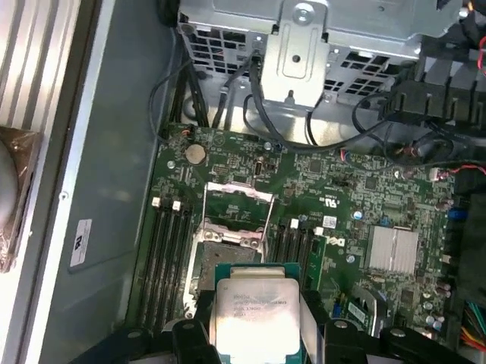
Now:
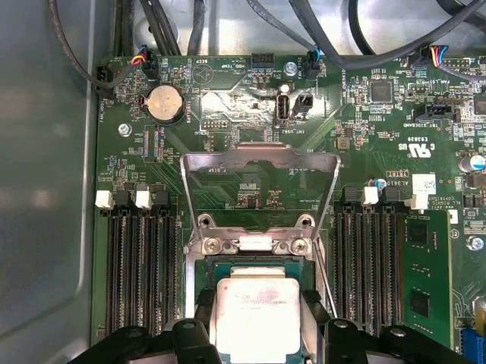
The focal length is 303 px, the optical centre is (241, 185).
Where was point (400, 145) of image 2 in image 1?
[320, 198]
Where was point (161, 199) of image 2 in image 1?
[185, 206]
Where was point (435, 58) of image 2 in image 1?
[342, 156]
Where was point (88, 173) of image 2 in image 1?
[148, 185]
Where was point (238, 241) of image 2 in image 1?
[222, 235]
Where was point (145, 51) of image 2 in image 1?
[190, 126]
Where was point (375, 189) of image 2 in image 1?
[297, 220]
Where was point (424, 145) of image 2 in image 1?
[333, 200]
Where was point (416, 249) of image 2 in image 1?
[313, 255]
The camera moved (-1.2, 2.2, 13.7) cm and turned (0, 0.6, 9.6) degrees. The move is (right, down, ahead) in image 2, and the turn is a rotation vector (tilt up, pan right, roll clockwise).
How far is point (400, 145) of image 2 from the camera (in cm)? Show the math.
Same point in image 1: (320, 198)
Lens distortion: small
Without the rotation = (320, 198) rotated by (0, -0.6, -9.6) degrees = (318, 185)
Shift in x = 318 - 400 = -82 px
Pixels from centre = 318 - 241 = 77 px
Depth = (focal length × move right - pixels from centre × move ahead) / shift = (303 × (-1.2) - 77 × 13.7) / (-82) = (-363.6 - 1054.9) / (-82) = -1418.5 / (-82) = 17.3 cm
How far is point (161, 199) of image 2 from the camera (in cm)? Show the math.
Same point in image 1: (185, 206)
Lens distortion: small
Without the rotation = (185, 206) rotated by (0, -0.6, -9.6) degrees = (186, 215)
Shift in x = 186 - 161 = 25 px
Pixels from centre = 186 - 241 = -55 px
Depth = (focal length × move right - pixels from centre × move ahead) / shift = (303 × (-1.2) - (-55) × 13.7) / 25 = (-363.6 - (-753.5)) / 25 = 389.9 / 25 = 15.6 cm
